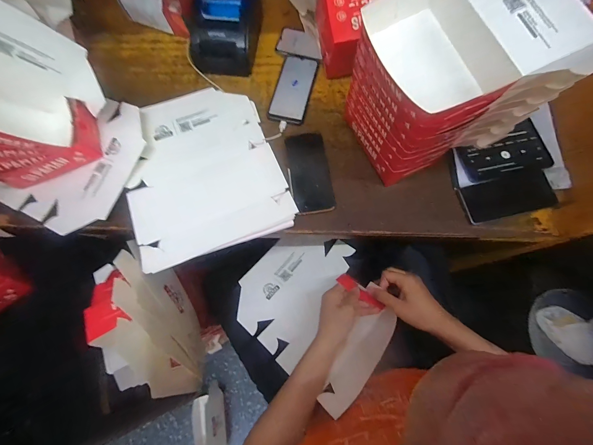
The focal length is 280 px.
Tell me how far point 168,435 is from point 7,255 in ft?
3.180

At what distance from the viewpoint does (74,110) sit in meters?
0.533

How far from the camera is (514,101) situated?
1.171 feet

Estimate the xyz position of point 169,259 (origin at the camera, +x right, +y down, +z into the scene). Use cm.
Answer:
(-23.0, 6.7, 50.3)

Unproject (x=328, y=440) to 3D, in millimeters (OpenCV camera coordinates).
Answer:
(49, 336, 429)

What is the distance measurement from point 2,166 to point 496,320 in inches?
40.02

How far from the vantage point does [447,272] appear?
0.634m

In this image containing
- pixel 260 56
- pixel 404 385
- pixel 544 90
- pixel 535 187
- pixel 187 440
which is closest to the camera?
pixel 544 90

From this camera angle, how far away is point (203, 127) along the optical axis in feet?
1.935

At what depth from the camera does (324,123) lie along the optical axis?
0.586m

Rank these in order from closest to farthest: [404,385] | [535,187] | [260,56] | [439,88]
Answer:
[439,88], [404,385], [535,187], [260,56]

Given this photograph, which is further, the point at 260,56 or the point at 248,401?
the point at 248,401

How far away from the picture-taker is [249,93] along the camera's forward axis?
2.019 feet

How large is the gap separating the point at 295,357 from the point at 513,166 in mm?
556

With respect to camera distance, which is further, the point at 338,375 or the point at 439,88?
the point at 338,375

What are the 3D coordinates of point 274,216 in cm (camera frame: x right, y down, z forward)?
(-4.3, -1.2, 52.9)

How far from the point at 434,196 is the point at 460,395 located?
344 millimetres

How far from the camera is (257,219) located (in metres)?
0.535

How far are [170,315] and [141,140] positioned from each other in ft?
1.134

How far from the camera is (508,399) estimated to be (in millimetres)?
403

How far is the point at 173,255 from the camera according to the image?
50.6 cm

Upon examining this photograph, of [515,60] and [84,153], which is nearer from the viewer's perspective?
[515,60]
